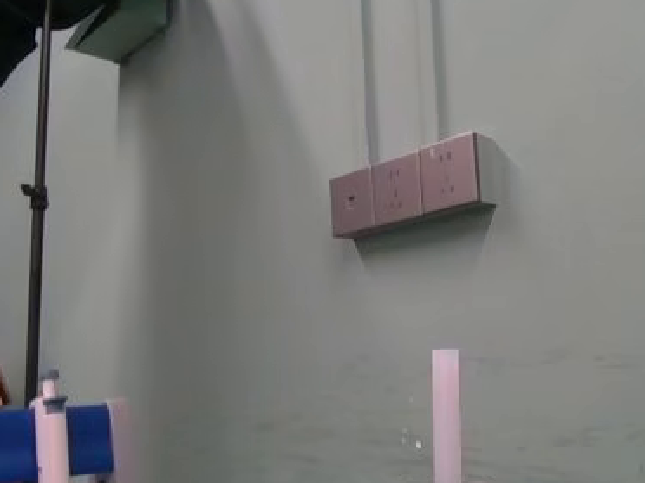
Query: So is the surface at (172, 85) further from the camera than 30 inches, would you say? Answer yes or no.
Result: yes
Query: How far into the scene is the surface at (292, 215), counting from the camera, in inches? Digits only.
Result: 43.8
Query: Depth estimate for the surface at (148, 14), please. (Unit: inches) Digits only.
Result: 57.8
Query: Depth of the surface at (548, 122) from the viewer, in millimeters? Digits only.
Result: 760
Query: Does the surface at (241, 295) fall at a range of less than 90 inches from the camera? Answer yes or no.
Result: yes
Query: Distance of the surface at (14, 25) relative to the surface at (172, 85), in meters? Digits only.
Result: 0.307
